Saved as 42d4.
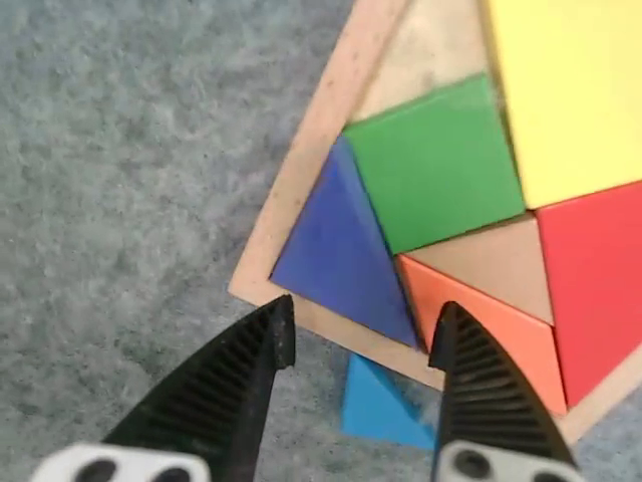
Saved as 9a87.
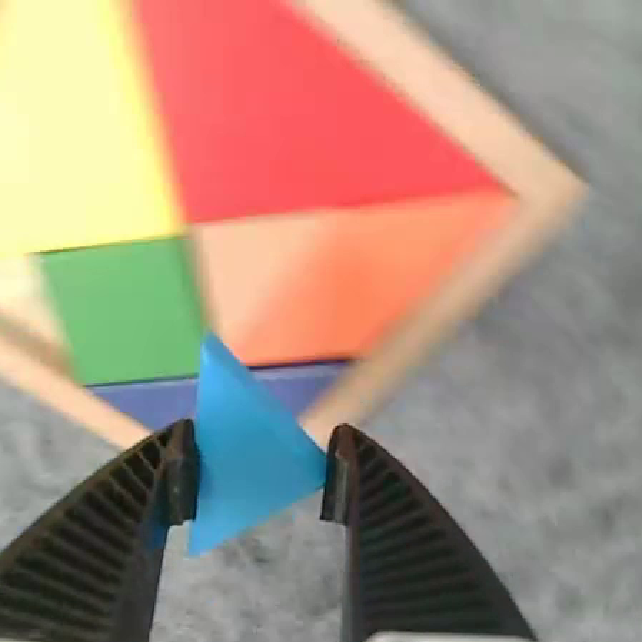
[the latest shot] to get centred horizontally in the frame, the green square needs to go right.
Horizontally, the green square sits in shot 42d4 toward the right.
